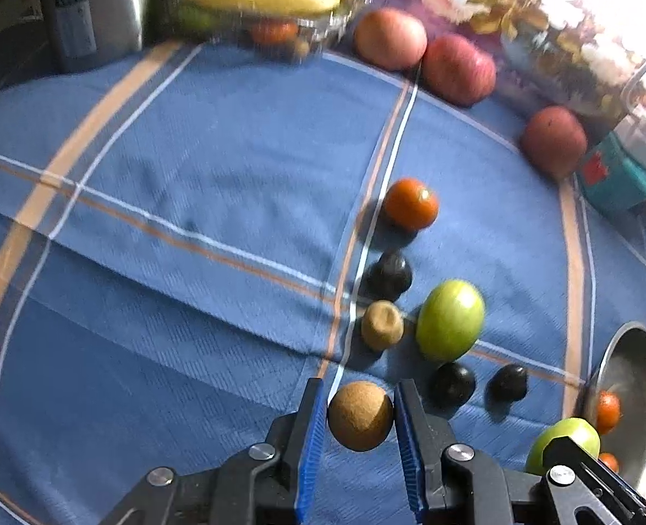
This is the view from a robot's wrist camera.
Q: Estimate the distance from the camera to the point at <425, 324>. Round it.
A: around 18 cm
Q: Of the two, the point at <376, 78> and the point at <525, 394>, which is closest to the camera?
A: the point at <525, 394>
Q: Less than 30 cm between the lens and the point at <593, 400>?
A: yes
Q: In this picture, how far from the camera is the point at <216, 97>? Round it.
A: around 24 cm
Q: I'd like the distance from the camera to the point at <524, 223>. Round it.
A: around 26 cm
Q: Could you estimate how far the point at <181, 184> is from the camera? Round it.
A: around 20 cm
